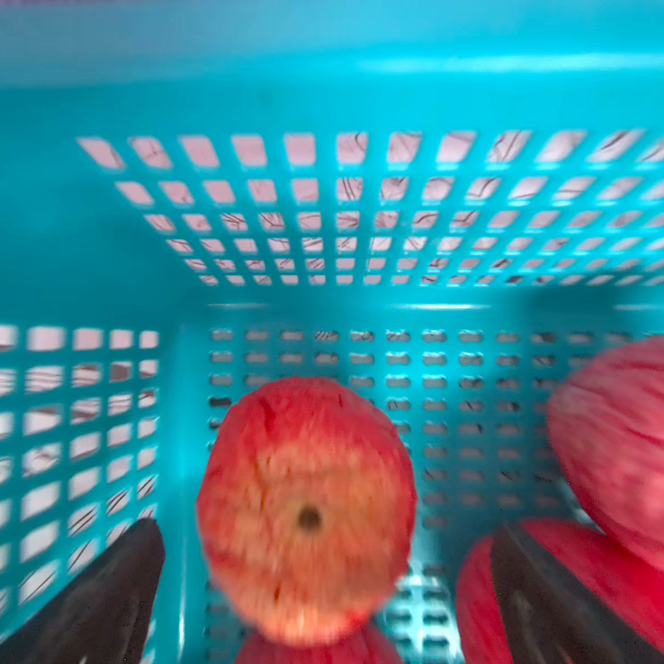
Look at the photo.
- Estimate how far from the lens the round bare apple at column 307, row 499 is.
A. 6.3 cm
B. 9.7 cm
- B.
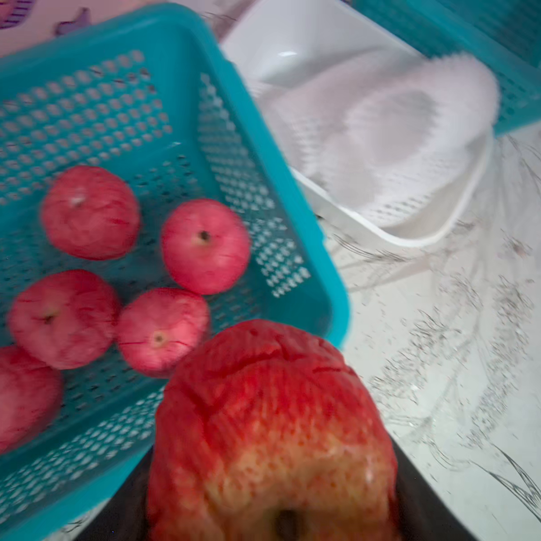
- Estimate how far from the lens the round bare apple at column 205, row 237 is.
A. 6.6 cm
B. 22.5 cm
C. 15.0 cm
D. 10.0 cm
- B.
